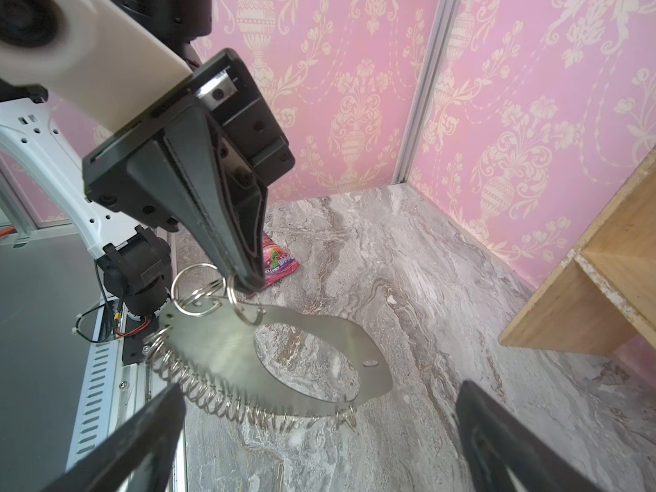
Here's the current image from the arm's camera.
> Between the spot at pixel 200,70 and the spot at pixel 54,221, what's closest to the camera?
The spot at pixel 200,70.
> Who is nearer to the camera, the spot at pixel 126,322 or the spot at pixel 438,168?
The spot at pixel 126,322.
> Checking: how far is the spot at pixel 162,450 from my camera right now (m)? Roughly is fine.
~0.08 m.
